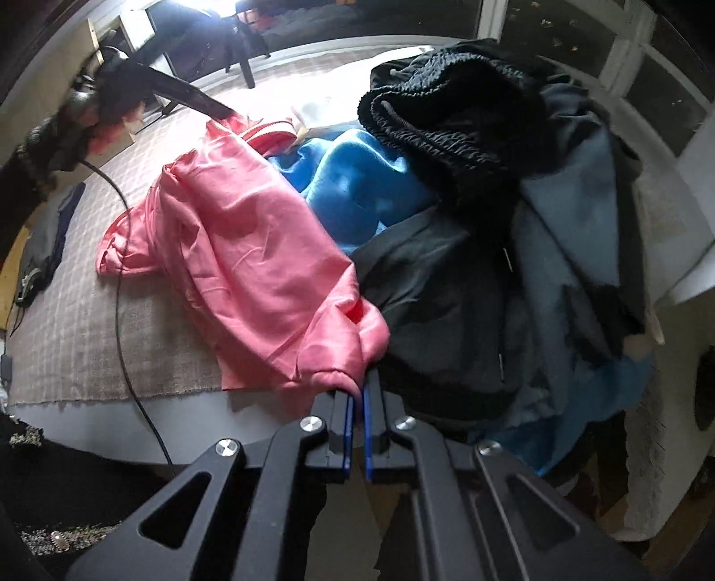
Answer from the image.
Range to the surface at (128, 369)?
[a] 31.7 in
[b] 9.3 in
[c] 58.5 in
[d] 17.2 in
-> [b]
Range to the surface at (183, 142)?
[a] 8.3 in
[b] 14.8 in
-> [b]
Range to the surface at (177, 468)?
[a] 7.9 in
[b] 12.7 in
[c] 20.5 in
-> [a]
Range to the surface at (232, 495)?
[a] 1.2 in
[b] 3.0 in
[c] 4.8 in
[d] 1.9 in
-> [d]
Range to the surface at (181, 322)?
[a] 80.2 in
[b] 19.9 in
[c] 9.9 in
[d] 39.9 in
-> [c]
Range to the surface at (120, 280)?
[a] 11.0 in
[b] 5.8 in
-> [a]
